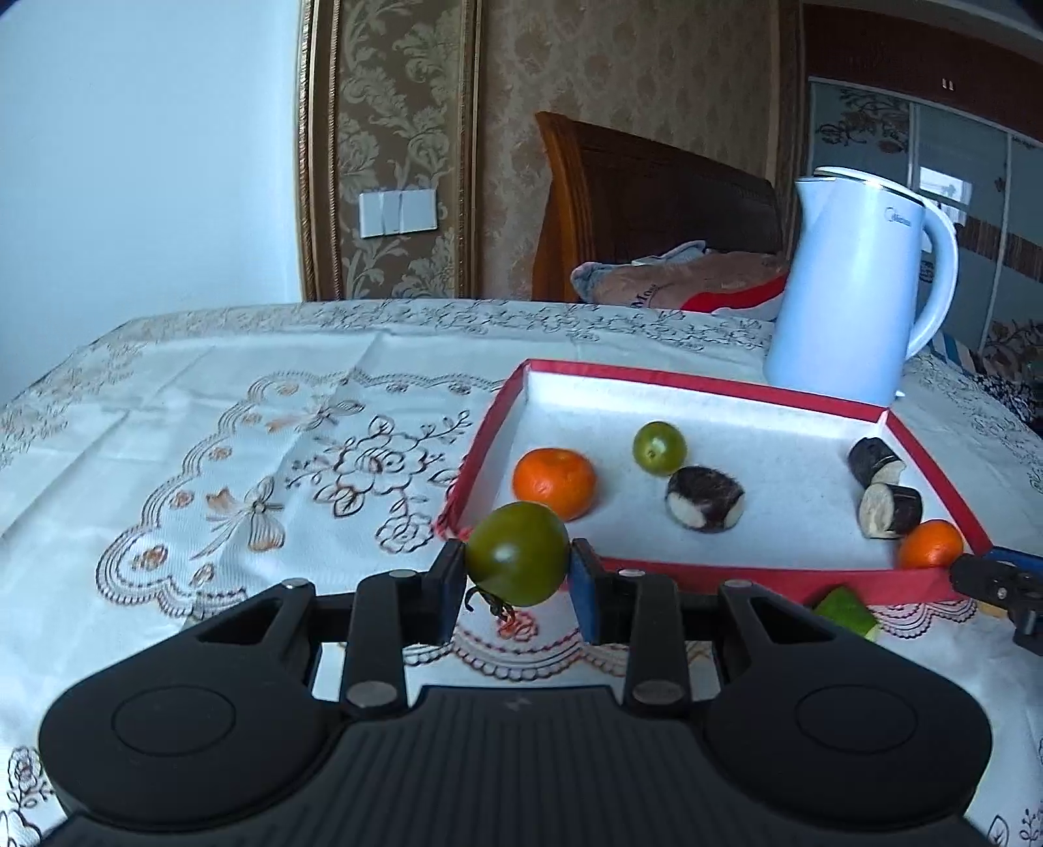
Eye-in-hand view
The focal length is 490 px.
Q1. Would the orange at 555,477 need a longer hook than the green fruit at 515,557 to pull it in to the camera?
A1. yes

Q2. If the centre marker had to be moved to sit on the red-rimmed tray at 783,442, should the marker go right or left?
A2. right

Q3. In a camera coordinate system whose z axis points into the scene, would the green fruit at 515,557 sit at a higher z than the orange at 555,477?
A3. no

